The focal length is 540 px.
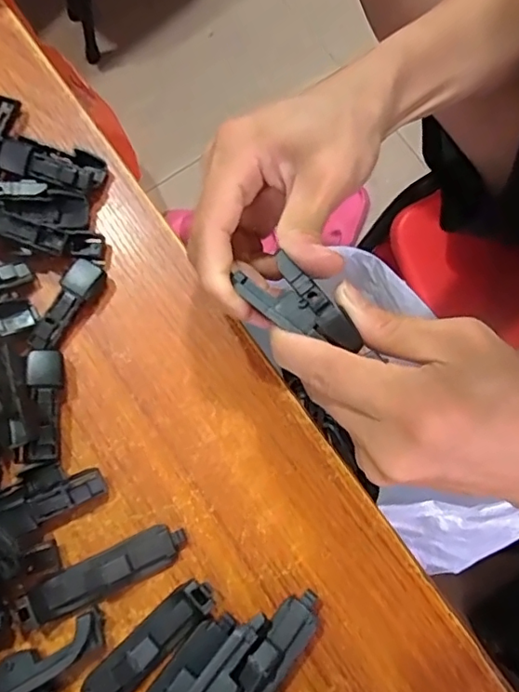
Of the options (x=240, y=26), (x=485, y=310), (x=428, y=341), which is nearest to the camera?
(x=428, y=341)

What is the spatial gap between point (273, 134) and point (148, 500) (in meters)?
0.174

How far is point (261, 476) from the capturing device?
0.846 feet

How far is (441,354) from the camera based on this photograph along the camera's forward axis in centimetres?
20.1

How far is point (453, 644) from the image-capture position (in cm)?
24.5

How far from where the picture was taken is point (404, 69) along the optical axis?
254mm

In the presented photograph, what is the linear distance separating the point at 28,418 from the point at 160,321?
0.250ft

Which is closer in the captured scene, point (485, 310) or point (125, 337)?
point (125, 337)

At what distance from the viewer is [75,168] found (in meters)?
0.277

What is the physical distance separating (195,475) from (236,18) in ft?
3.316

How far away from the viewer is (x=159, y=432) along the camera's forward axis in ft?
0.863

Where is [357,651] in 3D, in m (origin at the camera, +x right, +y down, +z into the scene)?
(0.044, 0.138, 0.244)

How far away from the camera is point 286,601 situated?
24.3 centimetres

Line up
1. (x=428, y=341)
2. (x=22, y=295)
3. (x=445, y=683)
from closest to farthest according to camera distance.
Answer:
1. (x=428, y=341)
2. (x=445, y=683)
3. (x=22, y=295)

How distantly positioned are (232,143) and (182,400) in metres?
0.122

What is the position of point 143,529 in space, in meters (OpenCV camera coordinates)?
(-0.054, 0.086, 0.253)

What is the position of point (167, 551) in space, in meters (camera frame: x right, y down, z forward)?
(-0.042, 0.093, 0.246)

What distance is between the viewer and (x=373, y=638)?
245 millimetres

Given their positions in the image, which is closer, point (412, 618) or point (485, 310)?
point (412, 618)

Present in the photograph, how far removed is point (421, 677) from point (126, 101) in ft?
3.197

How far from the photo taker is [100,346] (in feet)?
0.893

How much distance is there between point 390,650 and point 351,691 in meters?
0.025

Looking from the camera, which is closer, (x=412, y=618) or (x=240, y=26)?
(x=412, y=618)
